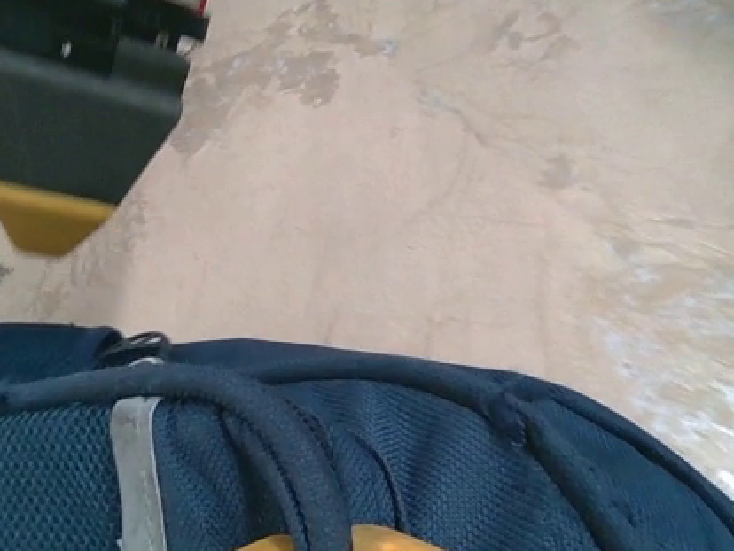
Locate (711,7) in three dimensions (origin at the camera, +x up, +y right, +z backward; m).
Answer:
(0.147, 0.189, -0.398)

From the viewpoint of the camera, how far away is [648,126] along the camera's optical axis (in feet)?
1.139

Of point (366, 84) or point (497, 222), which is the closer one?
point (497, 222)

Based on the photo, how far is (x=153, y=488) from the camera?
103mm

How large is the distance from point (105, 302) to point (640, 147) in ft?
0.898

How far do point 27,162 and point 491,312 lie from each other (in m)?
0.189

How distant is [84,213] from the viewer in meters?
0.192

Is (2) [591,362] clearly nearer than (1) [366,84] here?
Yes

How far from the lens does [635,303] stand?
0.926 ft

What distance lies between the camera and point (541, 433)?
12.3 cm

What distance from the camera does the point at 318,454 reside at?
0.293ft

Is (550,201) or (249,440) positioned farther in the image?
(550,201)

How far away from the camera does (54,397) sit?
11.5cm

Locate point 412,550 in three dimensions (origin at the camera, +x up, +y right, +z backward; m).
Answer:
(-0.033, 0.005, -0.082)

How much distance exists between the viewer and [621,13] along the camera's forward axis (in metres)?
0.414

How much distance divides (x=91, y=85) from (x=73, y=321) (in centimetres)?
20.0

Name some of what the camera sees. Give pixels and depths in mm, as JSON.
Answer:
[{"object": "student bag", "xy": [539, 500], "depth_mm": 116}, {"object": "large navy-blue fabric backpack", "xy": [575, 509], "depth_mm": 115}]

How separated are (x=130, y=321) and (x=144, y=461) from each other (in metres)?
0.243
